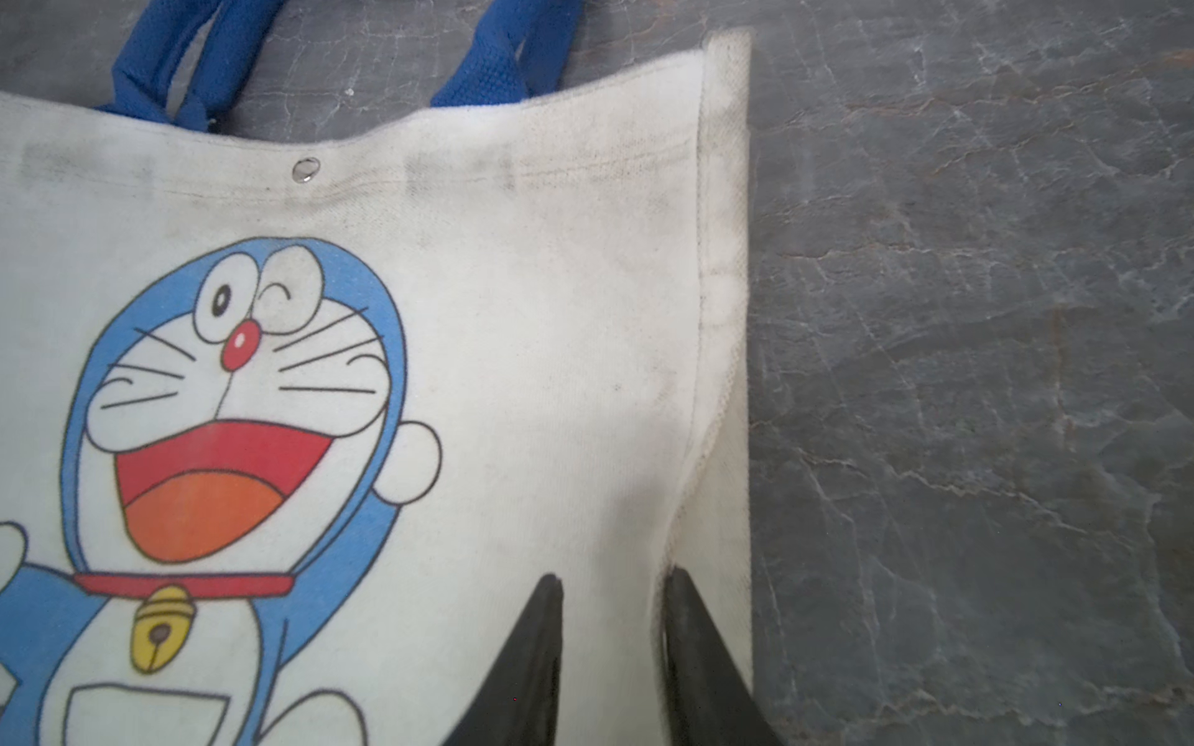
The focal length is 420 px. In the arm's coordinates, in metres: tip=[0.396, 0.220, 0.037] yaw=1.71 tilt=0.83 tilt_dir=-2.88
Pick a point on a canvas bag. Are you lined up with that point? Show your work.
Canvas bag: at (425, 348)
Going straight down, the gripper lands at: (618, 591)
Offset right in the picture ≈ -0.061 m
Offset up in the picture ≈ 0.064 m
Picture right, in the arm's axes = (cos(yaw), sin(yaw)) = (cos(1.71), sin(1.71)) = (-0.139, 0.990)
Picture up, in the arm's axes = (-sin(yaw), cos(yaw)) = (-0.990, -0.139)
Move = offset right × picture right + offset up × picture up = -0.061 × (-0.139, 0.990) + 0.064 × (-0.990, -0.139) = (-0.055, -0.069) m
Target = tip + move = (0.396, 0.220) + (-0.055, -0.069) = (0.341, 0.151) m
Distance to move = √((-0.055)² + (-0.069)²) = 0.088 m
Lined up (within 0.02 m)? 0.088 ≥ 0.02, so no
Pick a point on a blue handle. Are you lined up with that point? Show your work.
Blue handle: at (512, 37)
Going straight down, the gripper lands at: (618, 591)
Offset right in the picture ≈ -0.035 m
Offset up in the picture ≈ 0.168 m
Picture right, in the arm's axes = (cos(yaw), sin(yaw)) = (cos(1.71), sin(1.71)) = (-0.139, 0.990)
Picture up, in the arm's axes = (-sin(yaw), cos(yaw)) = (-0.990, -0.139)
Move = offset right × picture right + offset up × picture up = -0.035 × (-0.139, 0.990) + 0.168 × (-0.990, -0.139) = (-0.161, -0.058) m
Target = tip + move = (0.396, 0.220) + (-0.161, -0.058) = (0.235, 0.162) m
Distance to move = √((-0.161)² + (-0.058)²) = 0.171 m
Lined up (within 0.02 m)? 0.171 ≥ 0.02, so no
